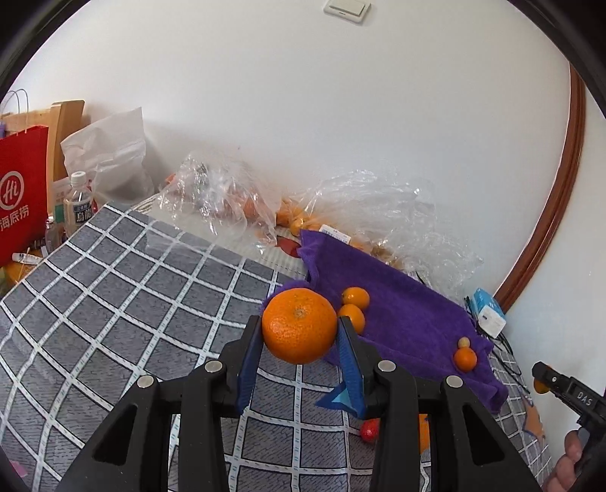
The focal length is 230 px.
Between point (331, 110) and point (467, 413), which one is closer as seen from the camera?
point (467, 413)

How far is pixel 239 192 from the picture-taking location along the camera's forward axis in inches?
12.85

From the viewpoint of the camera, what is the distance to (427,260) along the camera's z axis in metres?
0.449

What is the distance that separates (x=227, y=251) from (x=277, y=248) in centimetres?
9.8

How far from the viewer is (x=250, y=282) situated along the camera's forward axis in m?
0.257

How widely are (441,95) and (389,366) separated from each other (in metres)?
0.572

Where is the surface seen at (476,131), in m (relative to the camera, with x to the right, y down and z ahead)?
(0.425, -0.315, 0.369)

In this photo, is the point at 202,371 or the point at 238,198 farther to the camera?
the point at 238,198

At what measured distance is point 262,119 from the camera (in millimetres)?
412

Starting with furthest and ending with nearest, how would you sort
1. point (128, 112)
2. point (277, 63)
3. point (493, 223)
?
point (493, 223)
point (277, 63)
point (128, 112)

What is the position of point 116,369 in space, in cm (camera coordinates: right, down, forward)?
(-13.2, 7.7, 11.6)

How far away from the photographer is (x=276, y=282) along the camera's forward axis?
274 mm

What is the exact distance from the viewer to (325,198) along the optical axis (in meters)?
0.426

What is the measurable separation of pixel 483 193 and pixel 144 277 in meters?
0.693

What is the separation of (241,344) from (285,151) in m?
0.440

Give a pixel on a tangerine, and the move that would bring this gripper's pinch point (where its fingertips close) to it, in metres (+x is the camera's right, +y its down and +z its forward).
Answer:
(299, 324), offset (0.000, -0.007, -0.027)

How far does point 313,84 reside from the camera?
373mm

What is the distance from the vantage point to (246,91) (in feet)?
1.259
